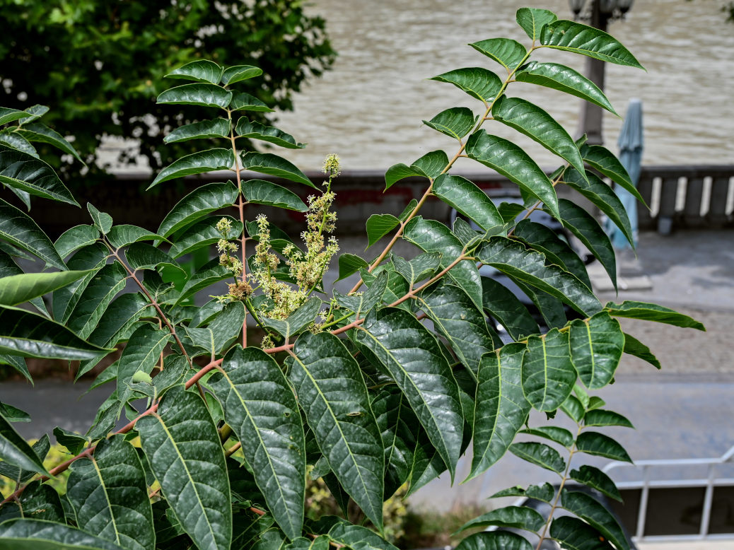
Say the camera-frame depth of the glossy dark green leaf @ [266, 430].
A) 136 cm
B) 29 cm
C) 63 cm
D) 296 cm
C

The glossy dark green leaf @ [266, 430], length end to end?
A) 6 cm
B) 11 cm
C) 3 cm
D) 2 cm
B

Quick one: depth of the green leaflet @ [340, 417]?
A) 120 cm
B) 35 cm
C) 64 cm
C

